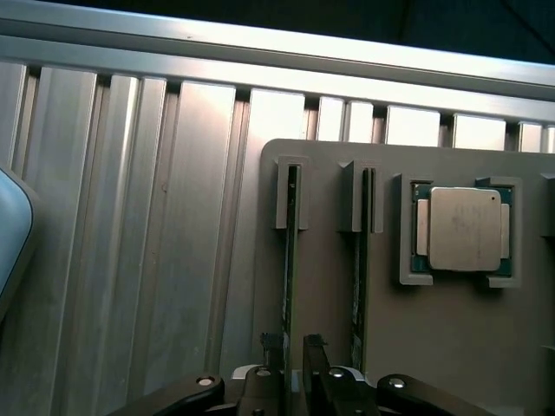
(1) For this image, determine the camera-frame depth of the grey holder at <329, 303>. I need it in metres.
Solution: About 0.183m
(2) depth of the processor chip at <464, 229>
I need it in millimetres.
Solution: About 173mm
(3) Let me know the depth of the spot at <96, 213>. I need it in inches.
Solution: About 7.5in
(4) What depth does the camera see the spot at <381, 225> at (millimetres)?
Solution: About 163mm
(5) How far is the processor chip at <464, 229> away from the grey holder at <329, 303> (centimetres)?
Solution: About 7.9cm
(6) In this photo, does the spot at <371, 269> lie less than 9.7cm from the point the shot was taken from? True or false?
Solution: False
